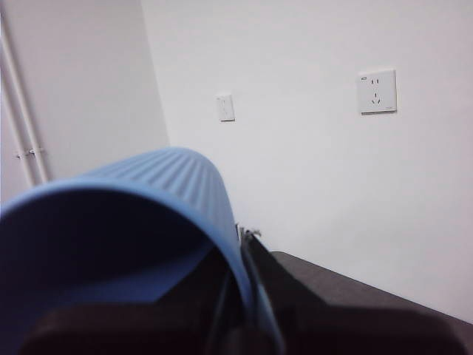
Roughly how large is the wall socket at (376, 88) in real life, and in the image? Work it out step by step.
True span ≈ 8.9 cm
Opposite edges: (376, 72), (378, 113)
Apparent span = √((378 − 376)² + (113 − 72)²) = 41 px
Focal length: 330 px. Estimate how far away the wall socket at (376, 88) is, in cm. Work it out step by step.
Distance from the camera = focal length × true span / apparent span = 330 × 8.9 / 41 = 71.6 cm
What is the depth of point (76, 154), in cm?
114.7
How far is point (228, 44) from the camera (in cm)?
100.3
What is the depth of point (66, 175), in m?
1.136
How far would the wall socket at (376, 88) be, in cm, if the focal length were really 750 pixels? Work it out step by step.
Distance from the camera = focal length × true span / apparent span = 750 × 8.9 / 41 = 162.8 cm
